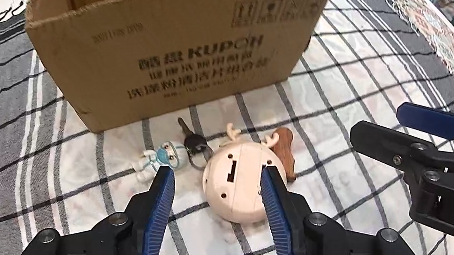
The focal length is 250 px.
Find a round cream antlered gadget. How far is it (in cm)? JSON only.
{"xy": [232, 173], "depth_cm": 19.4}
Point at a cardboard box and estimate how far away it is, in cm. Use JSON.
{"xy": [147, 20], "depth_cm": 14.2}
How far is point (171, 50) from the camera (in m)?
0.173
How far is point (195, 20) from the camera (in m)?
0.157
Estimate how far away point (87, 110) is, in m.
0.198
